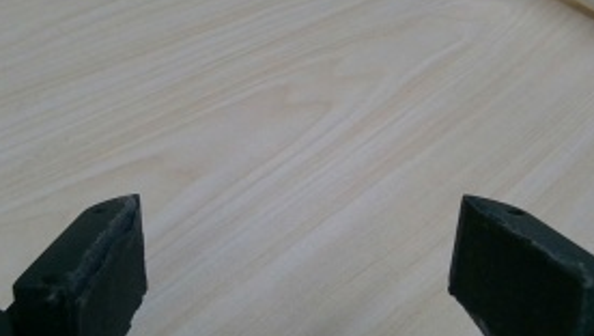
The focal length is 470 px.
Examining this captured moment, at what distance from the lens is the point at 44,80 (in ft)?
0.715

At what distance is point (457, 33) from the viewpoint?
30.1 cm

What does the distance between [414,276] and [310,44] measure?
0.147 m

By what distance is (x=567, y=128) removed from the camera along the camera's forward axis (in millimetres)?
258

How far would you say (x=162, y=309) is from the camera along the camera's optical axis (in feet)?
0.517

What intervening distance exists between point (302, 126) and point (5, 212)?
0.436 ft

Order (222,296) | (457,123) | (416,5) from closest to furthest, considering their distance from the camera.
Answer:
(222,296)
(457,123)
(416,5)

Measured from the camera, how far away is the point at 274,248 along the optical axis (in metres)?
0.181

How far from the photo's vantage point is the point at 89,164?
19.2cm

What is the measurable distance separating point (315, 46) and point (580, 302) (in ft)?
0.717

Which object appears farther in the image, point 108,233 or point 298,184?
point 298,184

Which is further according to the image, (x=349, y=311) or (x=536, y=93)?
(x=536, y=93)

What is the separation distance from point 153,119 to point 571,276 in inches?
7.14

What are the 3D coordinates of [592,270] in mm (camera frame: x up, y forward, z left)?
(-16, 74, -45)

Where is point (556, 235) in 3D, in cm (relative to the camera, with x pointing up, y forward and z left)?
(-1.2, 8.6, -4.6)

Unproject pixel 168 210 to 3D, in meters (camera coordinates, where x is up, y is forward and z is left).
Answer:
(-0.017, 0.184, 0.052)

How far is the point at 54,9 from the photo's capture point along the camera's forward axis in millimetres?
254

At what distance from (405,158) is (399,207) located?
0.030 m

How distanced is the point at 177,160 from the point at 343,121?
0.083 m

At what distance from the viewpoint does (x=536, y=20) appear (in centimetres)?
32.5

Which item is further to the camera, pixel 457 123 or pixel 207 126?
pixel 457 123

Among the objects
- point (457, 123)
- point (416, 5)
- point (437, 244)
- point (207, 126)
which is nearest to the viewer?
point (437, 244)

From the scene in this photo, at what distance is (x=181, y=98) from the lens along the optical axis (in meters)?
0.226
